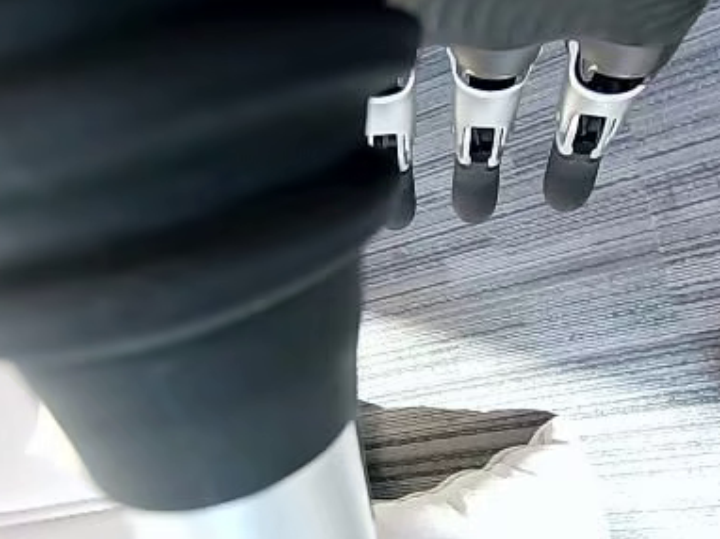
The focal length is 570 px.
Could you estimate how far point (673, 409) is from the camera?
0.508m

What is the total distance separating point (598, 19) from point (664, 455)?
538mm

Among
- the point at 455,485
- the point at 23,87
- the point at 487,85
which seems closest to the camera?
the point at 23,87

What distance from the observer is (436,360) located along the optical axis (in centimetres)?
63.0

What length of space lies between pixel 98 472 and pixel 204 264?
0.095 ft

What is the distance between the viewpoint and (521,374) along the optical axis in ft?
1.895

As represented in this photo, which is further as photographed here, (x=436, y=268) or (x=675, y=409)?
(x=436, y=268)

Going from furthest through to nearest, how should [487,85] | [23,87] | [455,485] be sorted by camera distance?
[455,485] > [487,85] > [23,87]

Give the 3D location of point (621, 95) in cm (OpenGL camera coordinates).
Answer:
(6.1, 4.1, -12.7)

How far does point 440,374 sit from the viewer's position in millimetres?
626

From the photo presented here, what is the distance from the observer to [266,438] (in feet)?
0.212

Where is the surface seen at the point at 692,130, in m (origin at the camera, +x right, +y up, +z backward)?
(0.320, 0.133, -0.511)

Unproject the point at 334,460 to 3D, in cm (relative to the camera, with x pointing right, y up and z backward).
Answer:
(-0.3, -2.4, -7.2)

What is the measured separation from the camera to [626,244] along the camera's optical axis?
0.537m

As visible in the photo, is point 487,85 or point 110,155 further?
point 487,85

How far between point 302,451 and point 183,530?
15 mm

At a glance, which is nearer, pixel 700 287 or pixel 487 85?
pixel 487 85

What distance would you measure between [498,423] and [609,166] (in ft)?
0.954

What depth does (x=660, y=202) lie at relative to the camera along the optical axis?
1.714ft

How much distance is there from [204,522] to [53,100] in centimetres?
4.6

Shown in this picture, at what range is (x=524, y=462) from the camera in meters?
0.492

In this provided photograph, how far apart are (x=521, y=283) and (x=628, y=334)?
4.71 inches

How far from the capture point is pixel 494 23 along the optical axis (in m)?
0.085
